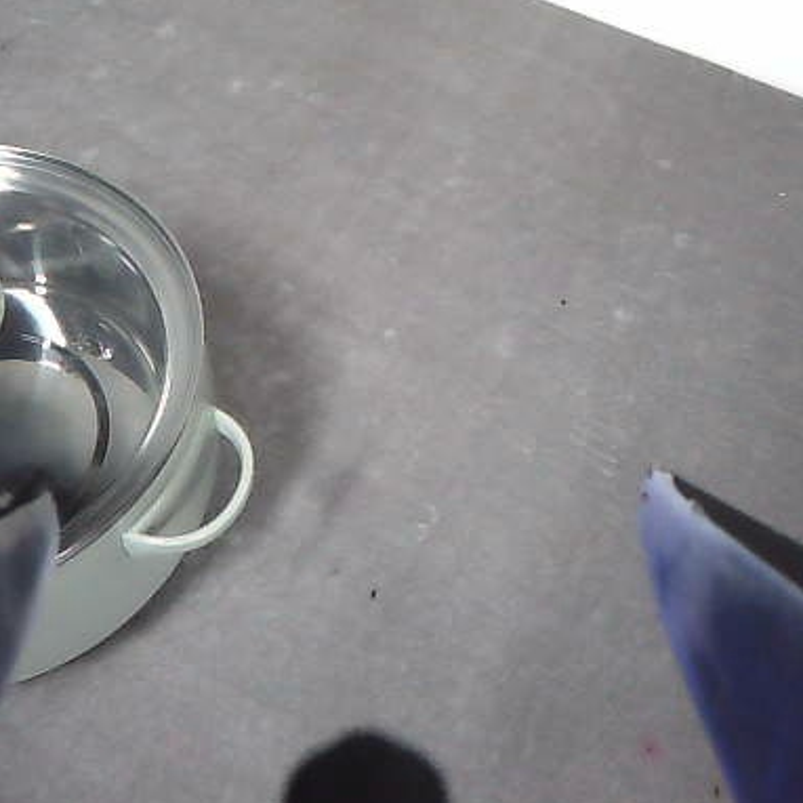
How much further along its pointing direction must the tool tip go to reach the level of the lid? About 15.2 in
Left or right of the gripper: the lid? Left
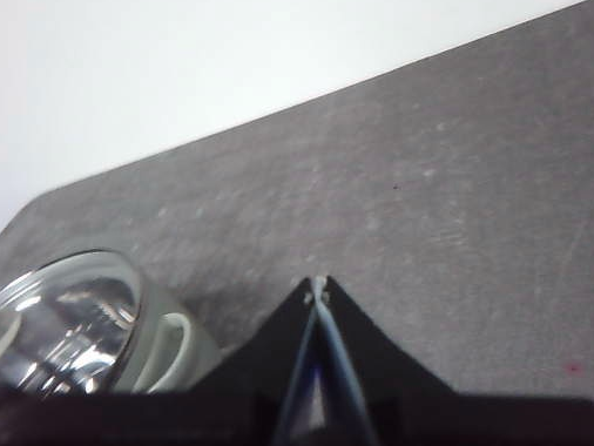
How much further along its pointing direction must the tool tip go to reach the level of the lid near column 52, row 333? About 11.5 in
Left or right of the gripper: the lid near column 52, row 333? Left
